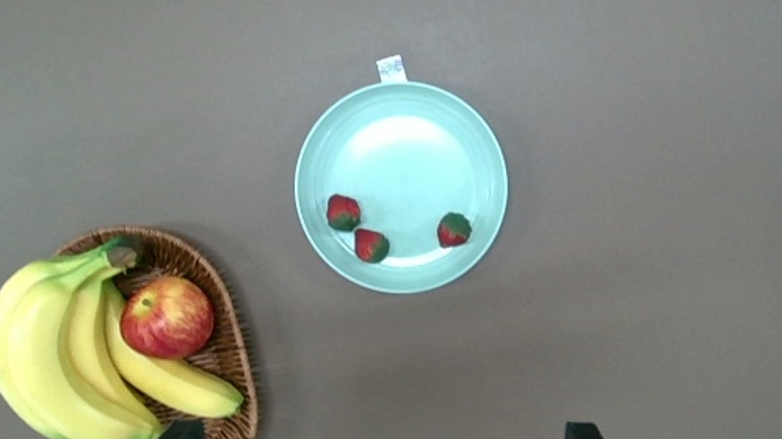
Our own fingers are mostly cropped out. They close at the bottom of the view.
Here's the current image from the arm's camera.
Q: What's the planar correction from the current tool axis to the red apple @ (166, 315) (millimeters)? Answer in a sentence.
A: To line the gripper up with the red apple @ (166, 315) in its own frame, it should move 214 mm to the left and 65 mm down.
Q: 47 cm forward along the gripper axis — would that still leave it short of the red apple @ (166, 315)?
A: no
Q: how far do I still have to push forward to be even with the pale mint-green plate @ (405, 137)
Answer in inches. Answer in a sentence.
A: Along where the gripper points, the separation between its tips and the pale mint-green plate @ (405, 137) is 17 in.
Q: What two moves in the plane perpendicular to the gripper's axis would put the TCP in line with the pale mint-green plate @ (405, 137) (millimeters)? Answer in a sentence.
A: Aligning the claw with the pale mint-green plate @ (405, 137) in the tool frame takes 9 mm to the left and 91 mm up.
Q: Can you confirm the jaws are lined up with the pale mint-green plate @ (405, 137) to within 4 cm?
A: no
